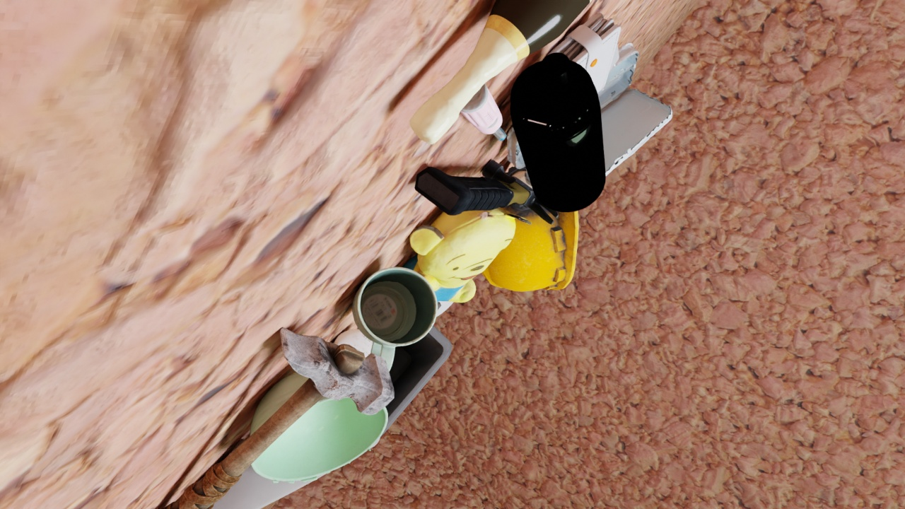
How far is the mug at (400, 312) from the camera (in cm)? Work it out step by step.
Edges: (363, 334), (423, 277)
Real size across the view ≈ 9.1 cm
Apparent size = √((423 - 363)² + (334 - 277)²) = 83 px
Focal length ≈ 650 px
Depth = focal length × real size / apparent size = 650 × 9.1 / 83 = 71.3 cm
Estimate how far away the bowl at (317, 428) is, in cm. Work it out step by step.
Edges: (250, 428), (386, 428)
Real size across the view ≈ 15.0 cm
Apparent size = 386 - 250 = 136 px
Depth = focal length × real size / apparent size = 650 × 15.0 / 136 = 71.7 cm
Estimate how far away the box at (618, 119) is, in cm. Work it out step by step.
Edges: (508, 156), (634, 70)
Real size across the view ≈ 19.6 cm
Apparent size = √((634 - 508)² + (156 - 70)²) = 153 px
Depth = focal length × real size / apparent size = 650 × 19.6 / 153 = 83.3 cm
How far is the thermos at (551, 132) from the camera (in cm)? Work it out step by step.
Edges: (545, 56), (584, 208)
Real size across the view ≈ 16.2 cm
Apparent size = √((584 - 545)² + (208 - 56)²) = 157 px
Depth = focal length × real size / apparent size = 650 × 16.2 / 157 = 67.1 cm
